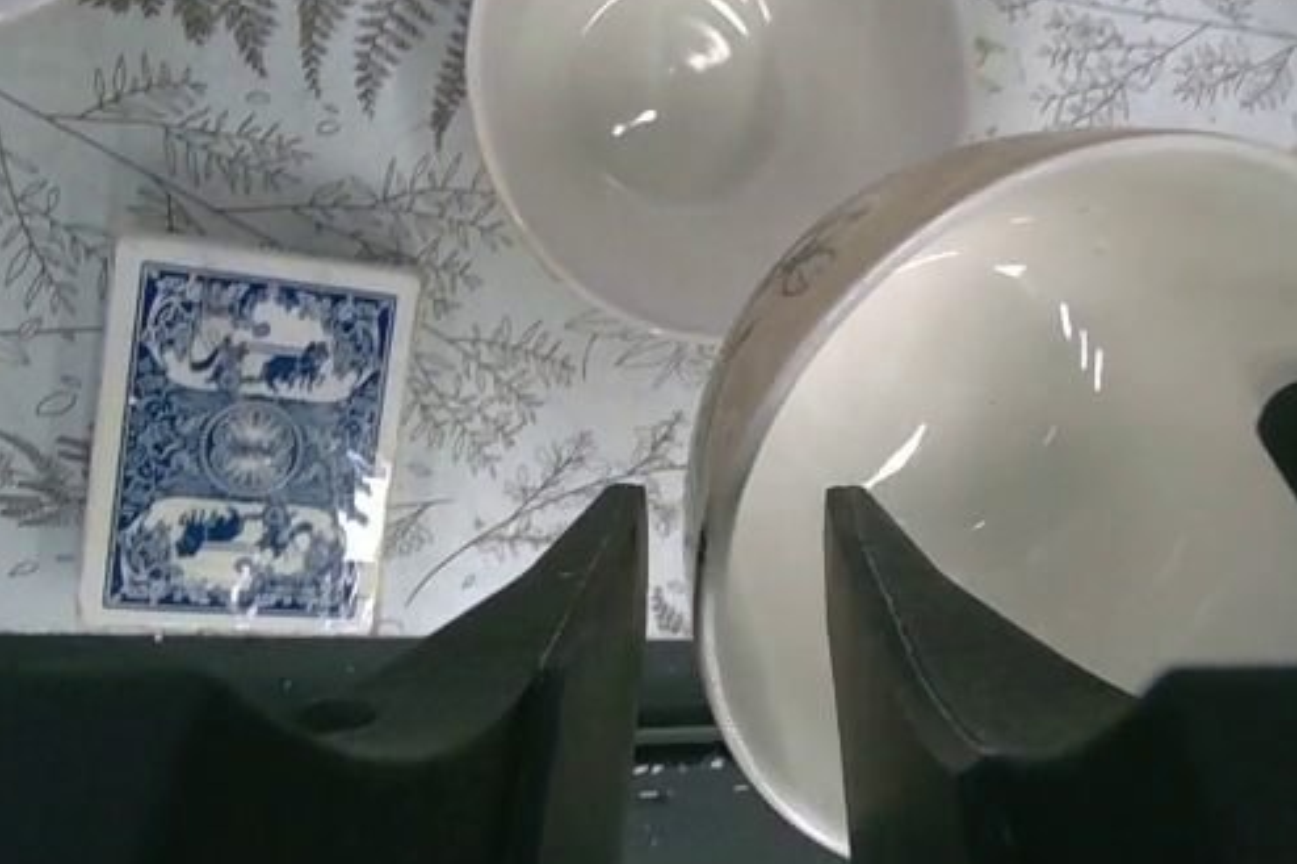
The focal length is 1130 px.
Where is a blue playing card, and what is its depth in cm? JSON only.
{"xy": [255, 340], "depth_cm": 25.7}
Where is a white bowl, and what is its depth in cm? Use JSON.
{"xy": [718, 38], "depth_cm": 30.1}
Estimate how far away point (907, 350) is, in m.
0.195
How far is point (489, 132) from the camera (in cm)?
23.1
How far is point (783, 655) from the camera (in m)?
0.171
